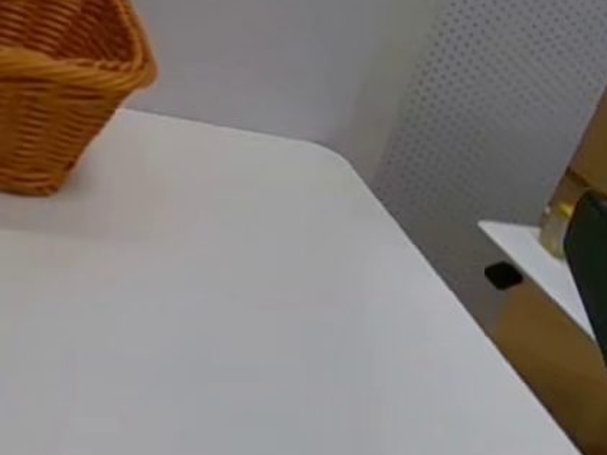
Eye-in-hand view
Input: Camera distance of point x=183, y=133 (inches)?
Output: Approx. 26.7 in
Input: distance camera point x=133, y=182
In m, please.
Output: Approx. 0.569 m
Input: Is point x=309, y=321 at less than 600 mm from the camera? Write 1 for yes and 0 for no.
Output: 1
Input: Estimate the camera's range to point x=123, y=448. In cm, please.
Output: Approx. 33.7 cm
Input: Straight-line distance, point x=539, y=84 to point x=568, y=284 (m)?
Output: Approx. 0.524 m
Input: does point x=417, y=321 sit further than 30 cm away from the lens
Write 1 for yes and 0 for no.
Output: 1
